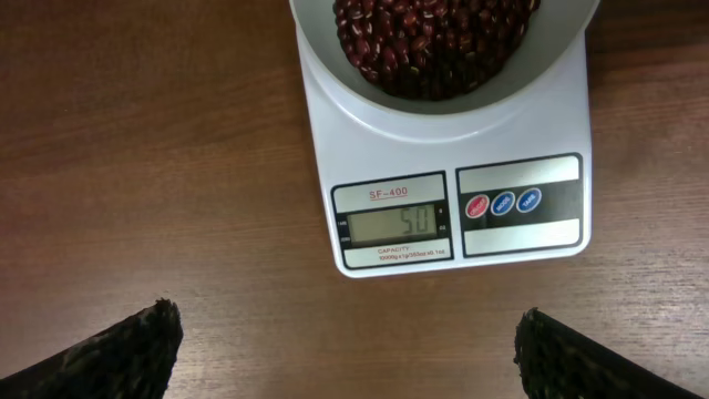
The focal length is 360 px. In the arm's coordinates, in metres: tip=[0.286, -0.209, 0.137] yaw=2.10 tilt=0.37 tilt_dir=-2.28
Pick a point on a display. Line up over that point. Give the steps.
Display: at (402, 223)
Spot straight below the gripper: (378, 232)
Error right in the picture ≈ 0.014 m
Error up in the picture ≈ 0.007 m
Picture right, in the arm's axes = (cos(yaw), sin(yaw)) = (cos(2.10), sin(2.10)) = (-0.505, 0.863)
Picture up, in the arm's axes = (-sin(yaw), cos(yaw)) = (-0.863, -0.505)
Move = error right × picture right + error up × picture up = 0.014 × (-0.505, 0.863) + 0.007 × (-0.863, -0.505) = (-0.013, 0.009) m
Target = tip + move = (0.286, -0.209) + (-0.013, 0.009) = (0.273, -0.200) m
Length of the move = √((-0.013)² + 0.009²) = 0.016 m
Already lined up (within 0.02 m)? 0.016 < 0.02, so yes
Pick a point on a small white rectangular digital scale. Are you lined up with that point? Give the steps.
Small white rectangular digital scale: at (459, 200)
Spot straight below the gripper: (378, 232)
Error right in the picture ≈ 0.046 m
Error up in the picture ≈ 0.022 m
Picture right, in the arm's axes = (cos(yaw), sin(yaw)) = (cos(2.10), sin(2.10)) = (-0.505, 0.863)
Picture up, in the arm's axes = (-sin(yaw), cos(yaw)) = (-0.863, -0.505)
Move = error right × picture right + error up × picture up = 0.046 × (-0.505, 0.863) + 0.022 × (-0.863, -0.505) = (-0.042, 0.029) m
Target = tip + move = (0.286, -0.209) + (-0.042, 0.029) = (0.244, -0.180) m
Length of the move = √((-0.042)² + 0.029²) = 0.051 m
Lined up (within 0.02 m)? 0.051 ≥ 0.02, so no
